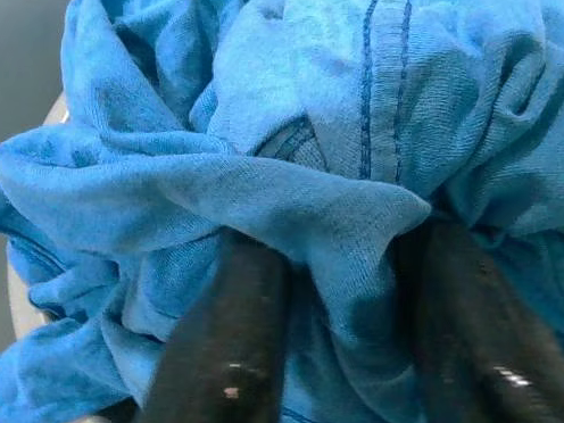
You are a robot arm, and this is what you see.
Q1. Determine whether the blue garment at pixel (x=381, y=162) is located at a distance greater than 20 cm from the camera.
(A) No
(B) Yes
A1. A

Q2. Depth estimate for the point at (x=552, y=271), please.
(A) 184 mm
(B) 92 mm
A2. B

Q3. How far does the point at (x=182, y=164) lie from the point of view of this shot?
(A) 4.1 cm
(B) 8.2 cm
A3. B

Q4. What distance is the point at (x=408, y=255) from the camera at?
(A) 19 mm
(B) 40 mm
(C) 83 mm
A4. C

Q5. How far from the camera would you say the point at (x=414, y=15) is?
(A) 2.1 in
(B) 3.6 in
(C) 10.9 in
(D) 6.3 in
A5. B

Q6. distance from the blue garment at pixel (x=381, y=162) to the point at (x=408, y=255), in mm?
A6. 18 mm

